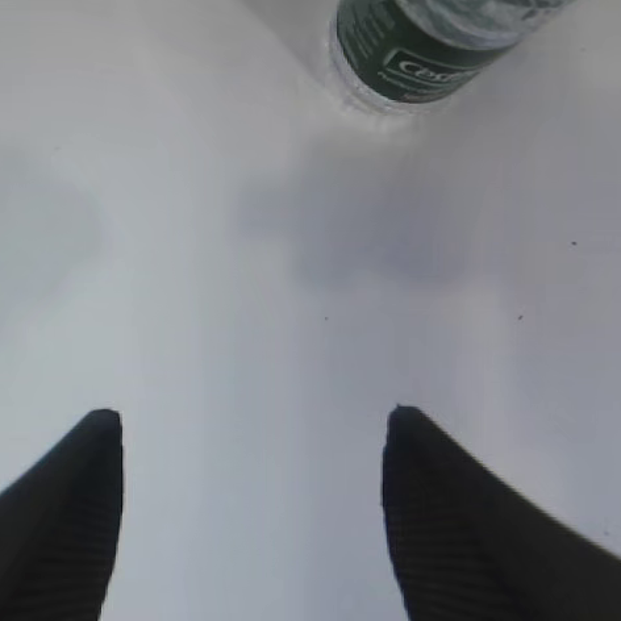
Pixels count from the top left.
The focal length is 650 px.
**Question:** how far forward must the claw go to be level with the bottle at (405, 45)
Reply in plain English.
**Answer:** The forward offset of the bottle at (405, 45) from the gripper's fingertips along the gripper's pointing direction is 0.12 metres.

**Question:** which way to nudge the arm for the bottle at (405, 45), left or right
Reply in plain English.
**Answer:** Aligning the TCP with the bottle at (405, 45) requires a shift to the right.

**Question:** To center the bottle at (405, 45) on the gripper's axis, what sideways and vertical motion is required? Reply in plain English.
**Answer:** To center the bottle at (405, 45) on the tool axis, the gripper moves 0.05 metres right and 0.07 metres up.

